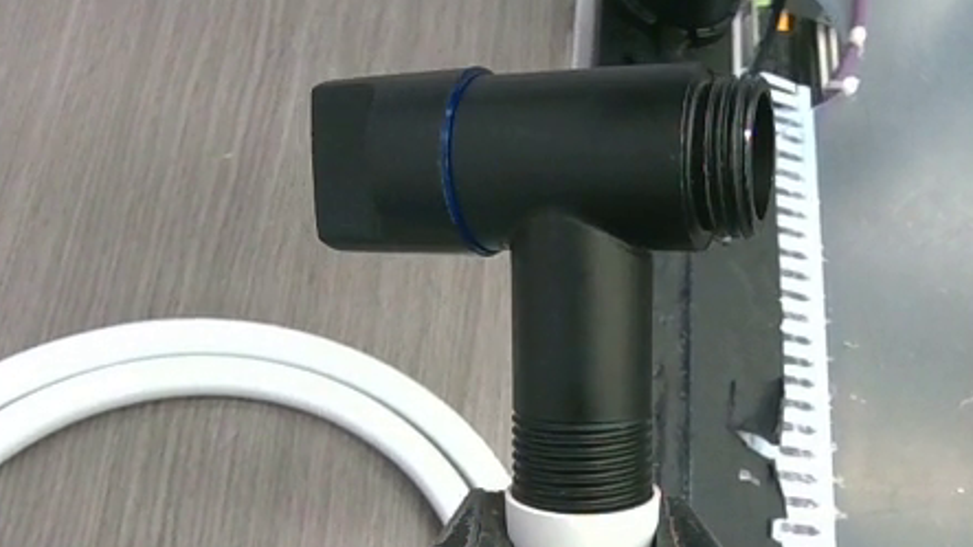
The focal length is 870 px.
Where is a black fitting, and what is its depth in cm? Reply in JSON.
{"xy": [431, 163], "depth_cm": 11.1}
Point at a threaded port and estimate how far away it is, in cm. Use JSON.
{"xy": [567, 466], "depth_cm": 11.5}
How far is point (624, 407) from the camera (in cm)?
11.6
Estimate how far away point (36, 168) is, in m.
0.311
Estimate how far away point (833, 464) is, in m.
0.372
